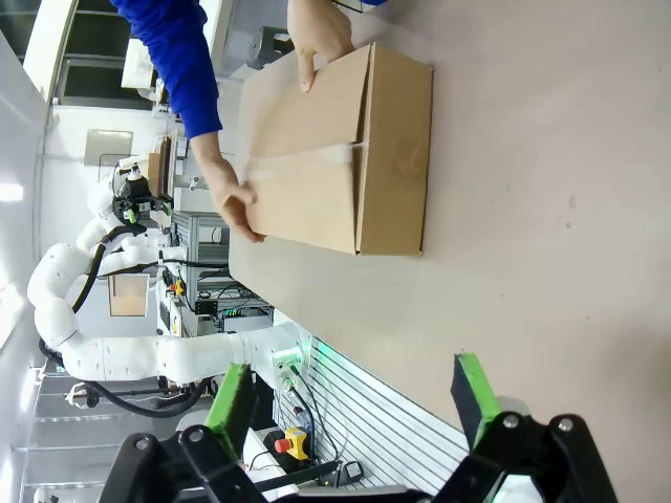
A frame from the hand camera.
**Which is nearer to us in this shot, the point at [60, 464] or the box at [316, 157]?**
The box at [316, 157] is closer.

**what is distance of the point at [65, 221] to the camera
In metres, please.**
Its depth is about 5.01 metres.

**closest to cam between the point at [127, 69] and the point at [391, 69]?**
The point at [391, 69] is the nearer one.

**Calculate the distance from the point at [391, 69] to the box at [316, 157]. In metres, please.**
I get 0.15 metres.

**ok so the point at [290, 416] and the point at [536, 306], which one is further away from the camera in this shot**
The point at [290, 416], it's more distant.

**What distance separates the point at [36, 399] from the camera, in metres?**
Close to 3.66 metres.

